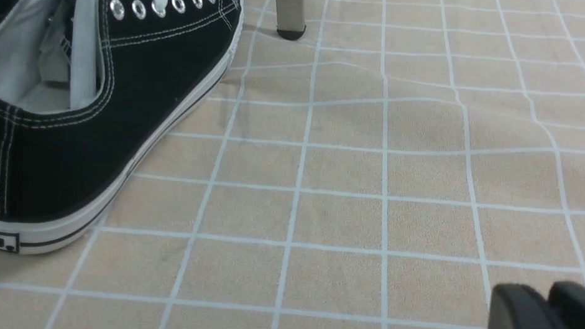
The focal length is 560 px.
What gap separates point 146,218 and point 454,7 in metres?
0.331

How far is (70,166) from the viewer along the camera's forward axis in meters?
0.246

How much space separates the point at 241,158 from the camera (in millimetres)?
338

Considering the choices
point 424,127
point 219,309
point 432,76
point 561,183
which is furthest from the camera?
point 432,76

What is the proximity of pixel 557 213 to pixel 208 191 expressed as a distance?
7.60 inches

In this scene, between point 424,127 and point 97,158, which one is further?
point 424,127

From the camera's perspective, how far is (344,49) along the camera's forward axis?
43.5cm

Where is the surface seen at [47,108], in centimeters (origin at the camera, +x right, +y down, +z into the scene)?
(-12.8, -2.9, 30.3)

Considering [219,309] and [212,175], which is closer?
[219,309]

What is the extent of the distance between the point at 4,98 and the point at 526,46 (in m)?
0.364

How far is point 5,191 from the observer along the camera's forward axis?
0.767 ft

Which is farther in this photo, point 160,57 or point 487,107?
point 487,107

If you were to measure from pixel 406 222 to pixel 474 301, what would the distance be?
56 millimetres

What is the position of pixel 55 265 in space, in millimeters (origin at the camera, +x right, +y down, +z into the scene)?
(-114, 49, 276)

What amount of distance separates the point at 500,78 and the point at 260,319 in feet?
0.856

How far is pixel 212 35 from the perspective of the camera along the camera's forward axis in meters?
0.370

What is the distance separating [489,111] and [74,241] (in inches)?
10.44

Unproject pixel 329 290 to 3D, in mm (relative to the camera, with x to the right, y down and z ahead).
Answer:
(17, 60, 265)

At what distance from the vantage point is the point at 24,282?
0.269m

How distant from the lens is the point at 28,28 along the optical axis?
28.1cm

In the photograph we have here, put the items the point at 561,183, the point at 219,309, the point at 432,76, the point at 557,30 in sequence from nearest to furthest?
1. the point at 219,309
2. the point at 561,183
3. the point at 432,76
4. the point at 557,30

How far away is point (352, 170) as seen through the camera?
1.082 feet

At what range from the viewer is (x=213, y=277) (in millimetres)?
271
